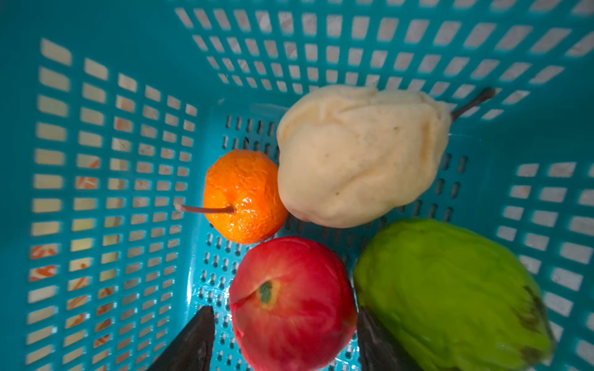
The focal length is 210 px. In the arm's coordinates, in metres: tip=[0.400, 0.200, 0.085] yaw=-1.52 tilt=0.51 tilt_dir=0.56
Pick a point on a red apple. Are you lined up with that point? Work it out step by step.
Red apple: at (289, 305)
Where the gripper would land: (285, 316)
Error right in the image: about 0.003 m
Error up in the image: about 0.007 m
Image right, in the arm's axes = (cos(yaw), sin(yaw)) = (cos(-1.52), sin(-1.52)) = (0.051, -0.999)
Image up, in the arm's axes = (-sin(yaw), cos(yaw)) = (0.999, 0.051)
Move = error right * image right + error up * image up = 0.003 * (0.051, -0.999) + 0.007 * (0.999, 0.051) = (0.007, -0.003) m
Target = tip + move = (0.400, 0.200) + (0.007, -0.003) = (0.407, 0.197) m
Distance to move = sqrt(0.007^2 + (-0.003)^2) = 0.008 m
Lined up (within 0.02 m)? 0.008 < 0.02, so yes
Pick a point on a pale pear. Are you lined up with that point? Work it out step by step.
Pale pear: at (353, 154)
Where the gripper would land: (285, 316)
Error right in the image: about 0.029 m
Error up in the image: about 0.067 m
Image right, in the arm's axes = (cos(yaw), sin(yaw)) = (cos(-1.52), sin(-1.52)) = (0.051, -0.999)
Image up, in the arm's axes = (-sin(yaw), cos(yaw)) = (0.999, 0.051)
Move = error right * image right + error up * image up = 0.029 * (0.051, -0.999) + 0.067 * (0.999, 0.051) = (0.068, -0.026) m
Target = tip + move = (0.400, 0.200) + (0.068, -0.026) = (0.468, 0.174) m
Distance to move = sqrt(0.068^2 + (-0.026)^2) = 0.073 m
Lined up (within 0.02 m)? 0.073 >= 0.02, so no
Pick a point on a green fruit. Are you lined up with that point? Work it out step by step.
Green fruit: at (450, 295)
Where the gripper would land: (285, 316)
Error right in the image: about 0.062 m
Error up in the image: about 0.019 m
Image right, in the arm's axes = (cos(yaw), sin(yaw)) = (cos(-1.52), sin(-1.52)) = (0.051, -0.999)
Image up, in the arm's axes = (-sin(yaw), cos(yaw)) = (0.999, 0.051)
Move = error right * image right + error up * image up = 0.062 * (0.051, -0.999) + 0.019 * (0.999, 0.051) = (0.022, -0.061) m
Target = tip + move = (0.400, 0.200) + (0.022, -0.061) = (0.422, 0.139) m
Distance to move = sqrt(0.022^2 + (-0.061)^2) = 0.065 m
Lined up (within 0.02 m)? 0.065 >= 0.02, so no
